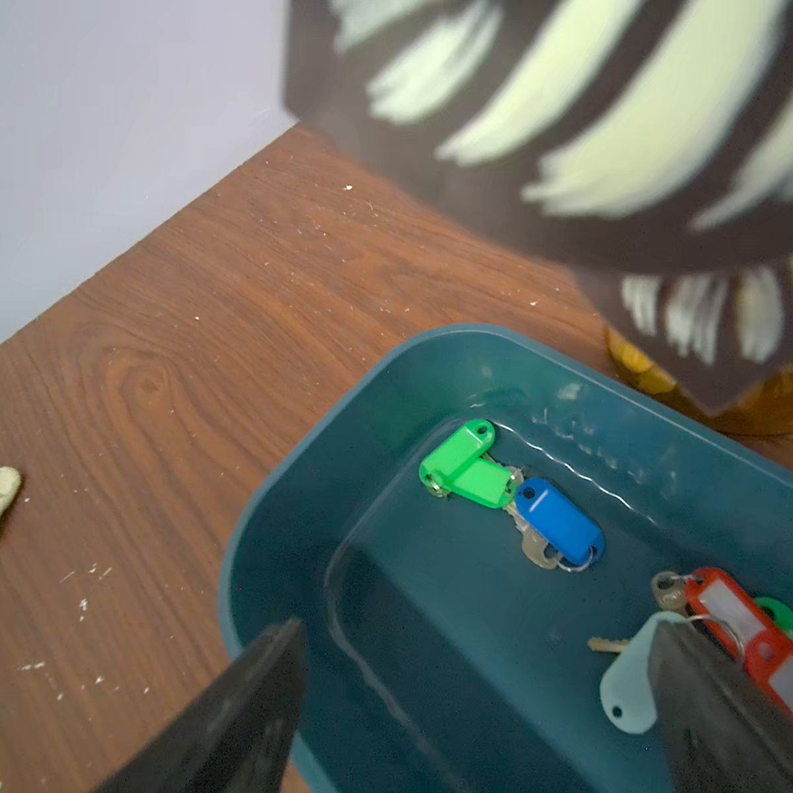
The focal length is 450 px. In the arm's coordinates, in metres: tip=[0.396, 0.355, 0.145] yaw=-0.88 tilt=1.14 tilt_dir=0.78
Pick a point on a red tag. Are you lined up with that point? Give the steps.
Red tag: at (776, 662)
Where the gripper would land if it went straight down: (510, 710)
Offset right in the image ≈ 0.105 m
Offset up in the image ≈ 0.013 m
Image right, in the arm's axes = (cos(yaw), sin(yaw)) = (cos(-0.88), sin(-0.88)) = (0.637, -0.771)
Image up, in the arm's axes = (-sin(yaw), cos(yaw)) = (0.771, 0.637)
Move = offset right * image right + offset up * image up = 0.105 * (0.637, -0.771) + 0.013 * (0.771, 0.637) = (0.077, -0.073) m
Goal = tip + move = (0.396, 0.355) + (0.077, -0.073) = (0.473, 0.282) m
Length of the move = sqrt(0.077^2 + (-0.073)^2) = 0.106 m
Lined up (within 0.02 m)? 0.106 >= 0.02, so no
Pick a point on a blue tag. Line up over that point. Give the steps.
Blue tag: at (546, 507)
Where the gripper would land if it went straight down: (510, 710)
Offset right in the image ≈ 0.026 m
Offset up in the image ≈ 0.078 m
Image right, in the arm's axes = (cos(yaw), sin(yaw)) = (cos(-0.88), sin(-0.88)) = (0.637, -0.771)
Image up, in the arm's axes = (-sin(yaw), cos(yaw)) = (0.771, 0.637)
Move = offset right * image right + offset up * image up = 0.026 * (0.637, -0.771) + 0.078 * (0.771, 0.637) = (0.077, 0.030) m
Goal = tip + move = (0.396, 0.355) + (0.077, 0.030) = (0.473, 0.385) m
Length of the move = sqrt(0.077^2 + 0.030^2) = 0.083 m
Lined up before the move (within 0.02 m)? 0.083 >= 0.02, so no
